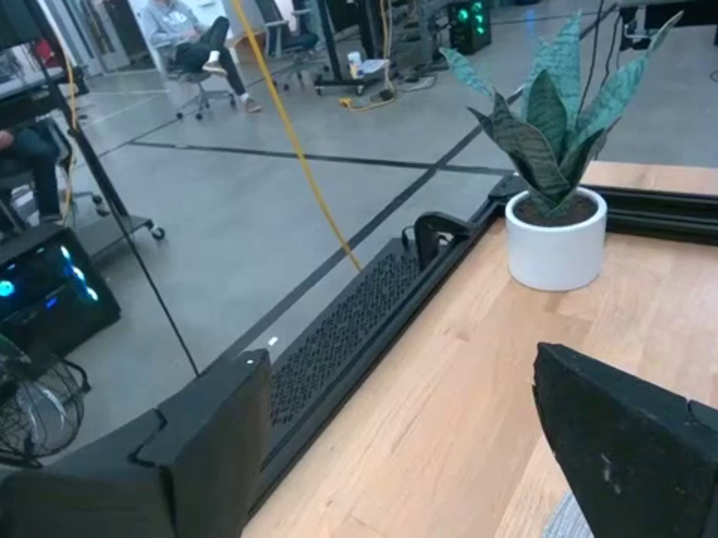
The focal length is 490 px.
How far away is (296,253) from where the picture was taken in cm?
233.7

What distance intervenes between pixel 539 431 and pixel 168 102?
5673 millimetres

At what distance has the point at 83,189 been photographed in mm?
3282

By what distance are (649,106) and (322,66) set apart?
3055 millimetres

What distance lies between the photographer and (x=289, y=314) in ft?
6.406

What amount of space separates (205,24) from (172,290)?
337.7cm

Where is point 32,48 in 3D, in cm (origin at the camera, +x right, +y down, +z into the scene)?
(-145.6, -98.2, 212.9)

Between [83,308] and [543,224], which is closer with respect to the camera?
[543,224]

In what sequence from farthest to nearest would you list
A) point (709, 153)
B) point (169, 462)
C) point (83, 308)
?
point (709, 153) > point (83, 308) > point (169, 462)

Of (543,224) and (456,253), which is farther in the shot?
(456,253)

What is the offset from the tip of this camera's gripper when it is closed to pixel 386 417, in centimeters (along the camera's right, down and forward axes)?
(1.4, 10.6, 30.0)

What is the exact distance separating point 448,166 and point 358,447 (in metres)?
2.525

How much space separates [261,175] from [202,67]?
1.819m

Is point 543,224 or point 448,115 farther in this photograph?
point 448,115

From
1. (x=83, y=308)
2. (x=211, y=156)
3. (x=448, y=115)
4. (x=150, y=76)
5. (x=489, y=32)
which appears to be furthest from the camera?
(x=150, y=76)

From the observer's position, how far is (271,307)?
2.028 metres

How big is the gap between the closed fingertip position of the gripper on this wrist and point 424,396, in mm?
326

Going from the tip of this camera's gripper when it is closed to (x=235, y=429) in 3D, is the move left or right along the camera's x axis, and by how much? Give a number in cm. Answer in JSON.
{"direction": "left", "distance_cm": 3.0}

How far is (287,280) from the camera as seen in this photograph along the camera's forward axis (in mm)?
2164

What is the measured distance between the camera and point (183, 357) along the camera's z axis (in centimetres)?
187.3

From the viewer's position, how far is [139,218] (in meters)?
2.790

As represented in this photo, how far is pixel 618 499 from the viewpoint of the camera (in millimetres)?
77

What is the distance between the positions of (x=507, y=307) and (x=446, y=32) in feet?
15.290

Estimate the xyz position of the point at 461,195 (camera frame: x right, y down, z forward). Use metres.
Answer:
(0.517, -0.373, 2.460)

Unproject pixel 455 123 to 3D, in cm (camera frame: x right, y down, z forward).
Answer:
(65.0, -98.3, 328.2)

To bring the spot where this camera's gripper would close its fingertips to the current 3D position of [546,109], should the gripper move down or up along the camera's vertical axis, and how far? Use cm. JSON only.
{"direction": "up", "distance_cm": 15.6}

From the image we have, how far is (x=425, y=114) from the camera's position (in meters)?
3.583
